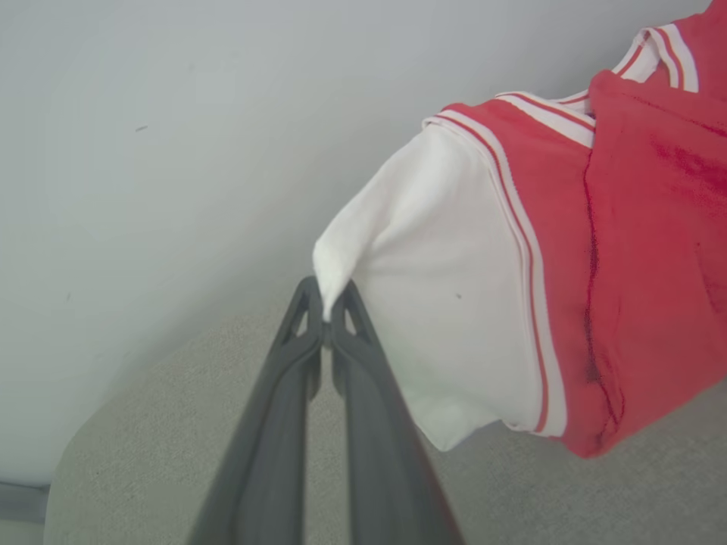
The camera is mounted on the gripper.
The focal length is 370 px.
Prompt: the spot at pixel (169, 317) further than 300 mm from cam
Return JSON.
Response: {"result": true}

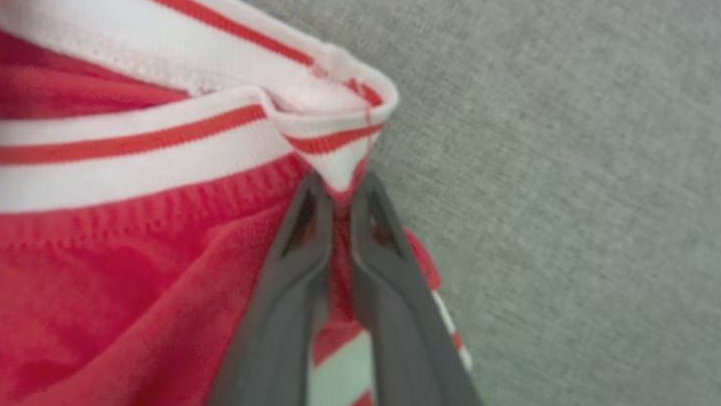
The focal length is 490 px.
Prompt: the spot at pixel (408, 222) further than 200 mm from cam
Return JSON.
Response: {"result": false}

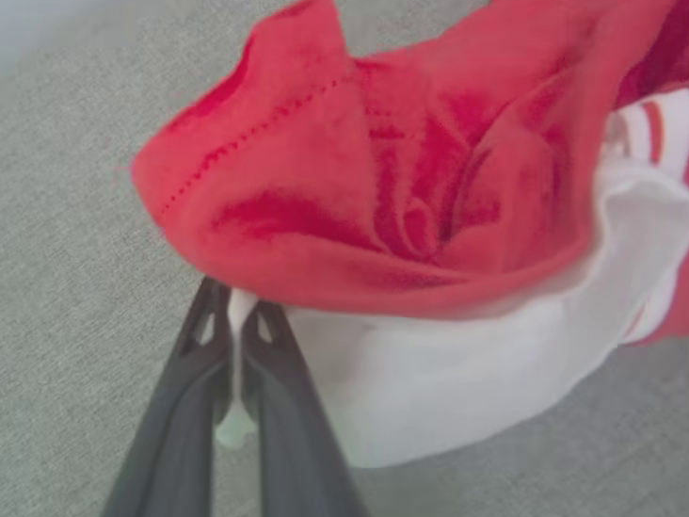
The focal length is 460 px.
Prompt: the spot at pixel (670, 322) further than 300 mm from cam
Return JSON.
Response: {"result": false}

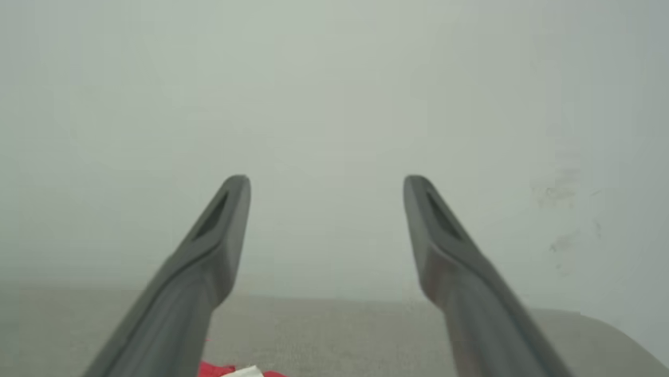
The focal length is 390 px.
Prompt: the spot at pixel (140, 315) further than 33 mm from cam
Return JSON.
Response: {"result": true}

